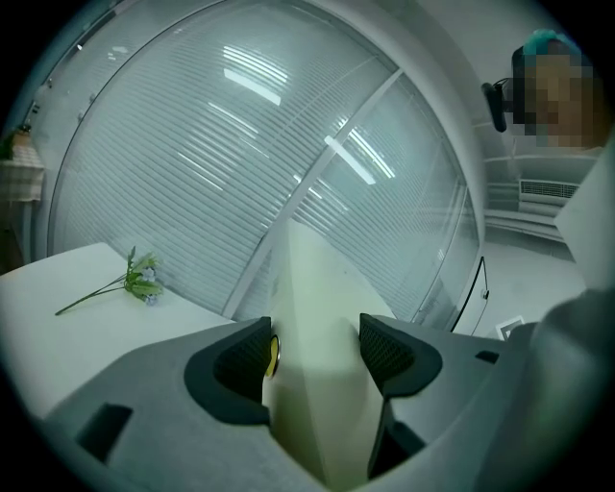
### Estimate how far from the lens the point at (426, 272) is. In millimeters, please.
846 mm

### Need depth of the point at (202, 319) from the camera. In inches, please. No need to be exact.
14 in

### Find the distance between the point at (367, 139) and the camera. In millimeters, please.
514 mm

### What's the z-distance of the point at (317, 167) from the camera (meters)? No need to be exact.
0.47 m

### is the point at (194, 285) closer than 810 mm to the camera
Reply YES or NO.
YES

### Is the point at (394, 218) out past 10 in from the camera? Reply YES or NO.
YES

